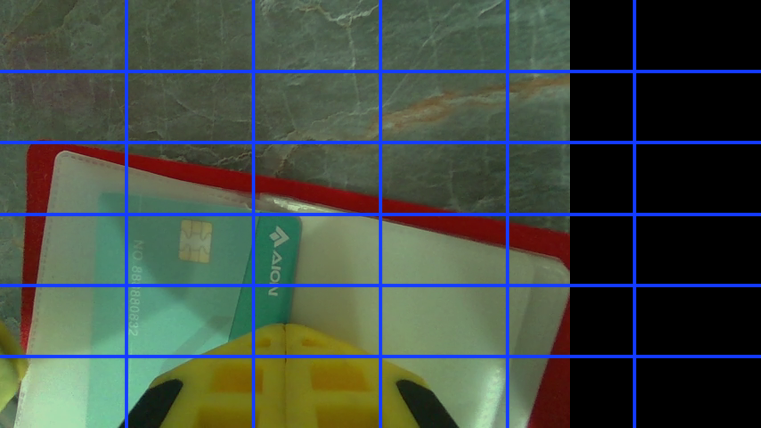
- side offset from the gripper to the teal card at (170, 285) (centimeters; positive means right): -3.2
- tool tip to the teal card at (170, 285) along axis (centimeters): 0.7
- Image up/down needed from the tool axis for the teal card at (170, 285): up
